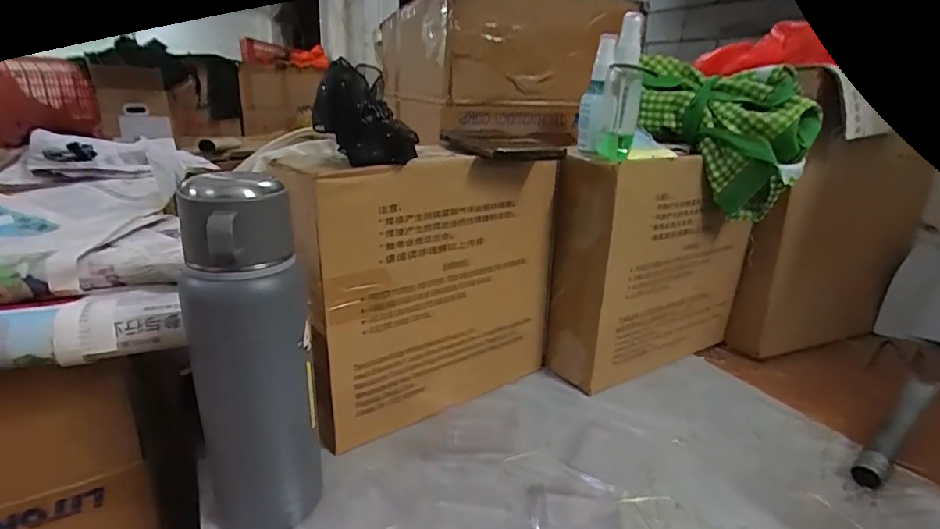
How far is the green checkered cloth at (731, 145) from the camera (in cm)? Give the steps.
Edges: (638, 124), (821, 124)
Real size ≈ 21.4 cm
Size in pixels = 821 - 638 = 183 px
Focal length ≈ 500 px
Distance = focal length × real size / size in pixels = 500 × 21.4 / 183 = 58.5 cm
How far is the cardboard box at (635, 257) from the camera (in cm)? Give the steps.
Edges: (592, 157), (592, 394)
Real size ≈ 30.1 cm
Size in pixels = 394 - 157 = 237 px
Distance = focal length × real size / size in pixels = 500 × 30.1 / 237 = 63.5 cm
